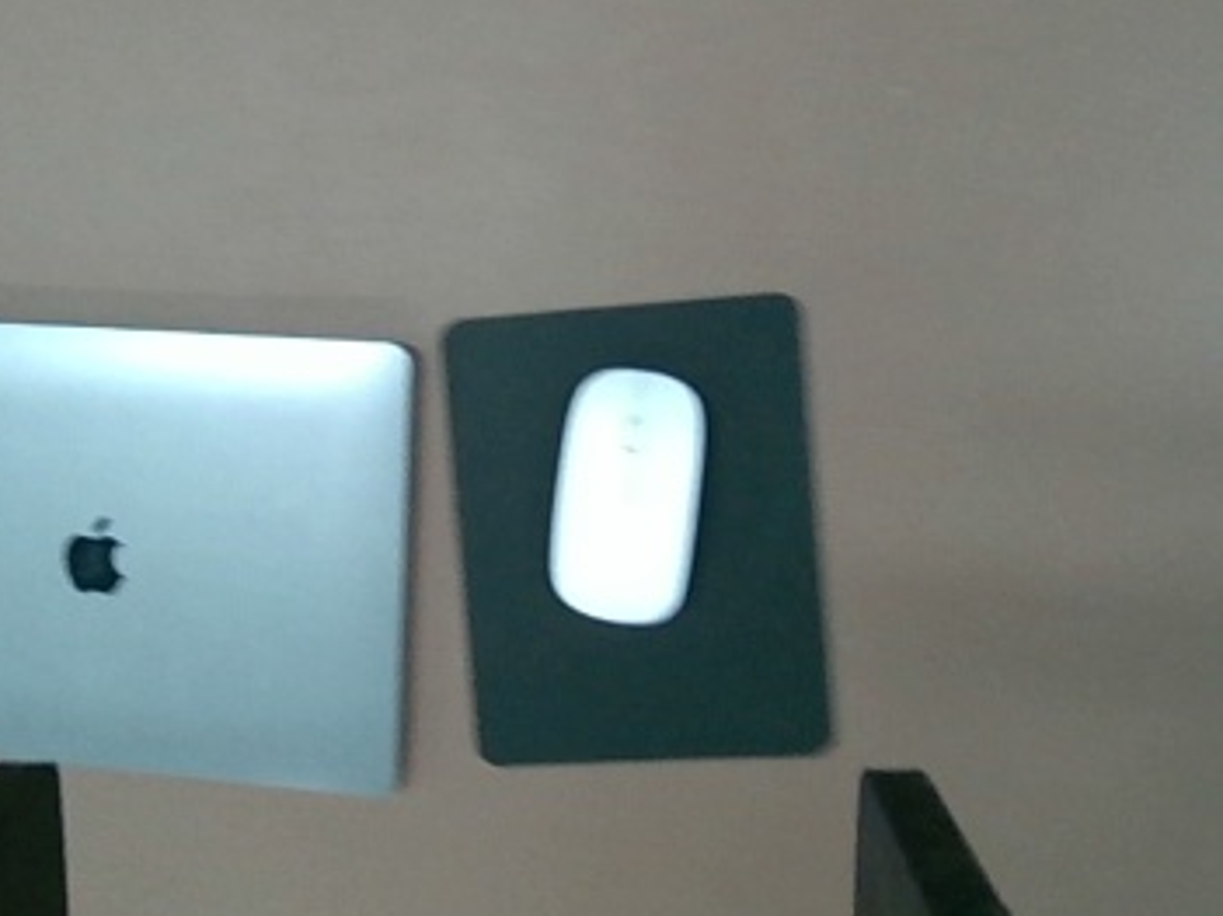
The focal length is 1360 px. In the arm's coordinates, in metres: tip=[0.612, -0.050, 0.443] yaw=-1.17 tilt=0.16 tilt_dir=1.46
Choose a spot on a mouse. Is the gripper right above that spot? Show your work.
Mouse: pixel (628, 492)
Where the gripper would land: (664, 461)
Gap right in the picture ≈ -0.016 m
Gap up in the picture ≈ -0.014 m
Picture right, in the arm's axes = (cos(yaw), sin(yaw)) = (cos(-1.17), sin(-1.17)) = (0.390, -0.921)
Picture up, in the arm's axes = (-sin(yaw), cos(yaw)) = (0.921, 0.390)
Move = gap right × picture right + gap up × picture up = -0.016 × (0.390, -0.921) + (-0.014) × (0.921, 0.390) = (-0.019, 0.009) m
New position = tip + move = (0.612, -0.050) + (-0.019, 0.009) = (0.593, -0.041) m
Length of the move = √((-0.019)² + 0.009²) = 0.021 m
Lined up (within 0.02 m)? 0.021 ≥ 0.02, so no
